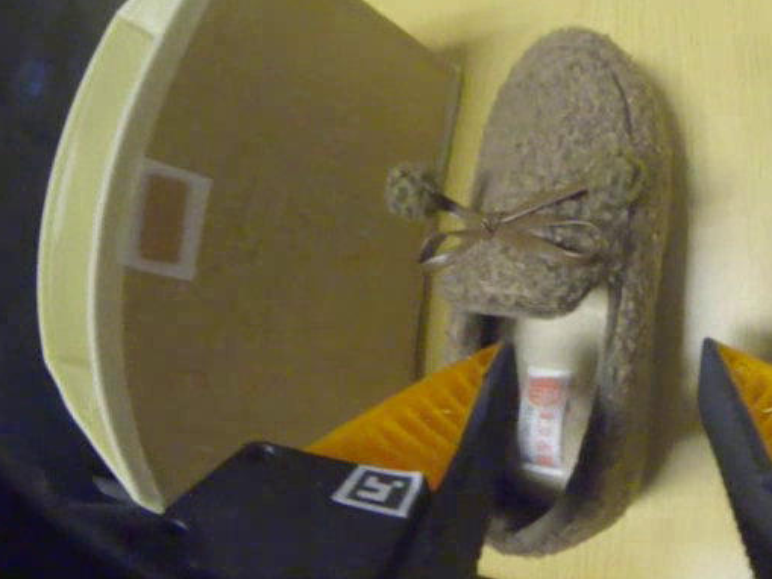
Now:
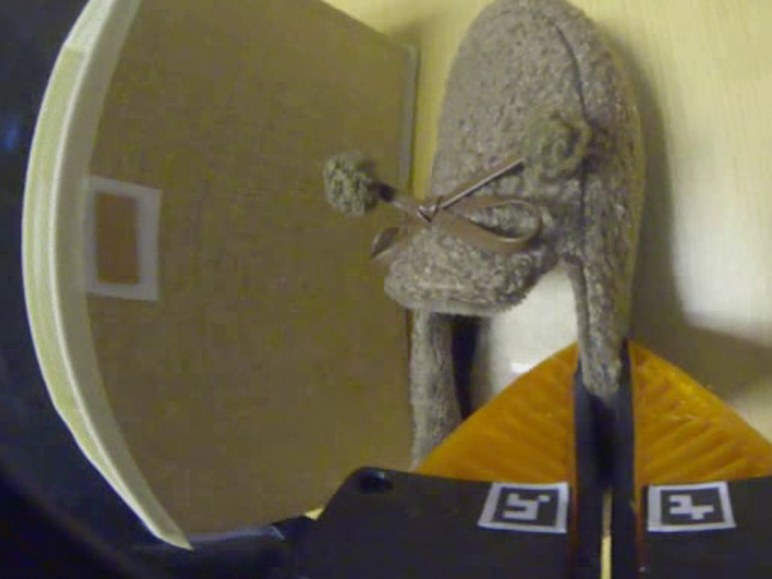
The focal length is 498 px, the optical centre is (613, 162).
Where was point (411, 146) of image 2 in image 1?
[448, 159]
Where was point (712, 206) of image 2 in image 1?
[721, 249]
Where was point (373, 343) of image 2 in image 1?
[387, 338]
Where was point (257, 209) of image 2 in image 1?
[298, 206]
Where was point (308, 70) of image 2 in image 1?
[361, 79]
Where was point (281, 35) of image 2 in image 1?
[339, 43]
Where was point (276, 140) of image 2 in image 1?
[324, 142]
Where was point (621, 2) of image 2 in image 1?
[662, 47]
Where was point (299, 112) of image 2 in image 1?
[348, 118]
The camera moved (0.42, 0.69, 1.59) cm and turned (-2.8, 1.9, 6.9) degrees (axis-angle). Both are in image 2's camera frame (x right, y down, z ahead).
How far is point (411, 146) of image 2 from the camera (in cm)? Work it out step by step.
In image 1: (448, 159)
Lens distortion: too large to triangulate
Depth by eye: about 24.3 cm
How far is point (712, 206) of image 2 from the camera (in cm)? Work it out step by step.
In image 1: (721, 249)
Lens distortion: too large to triangulate
Depth by eye: about 18.6 cm
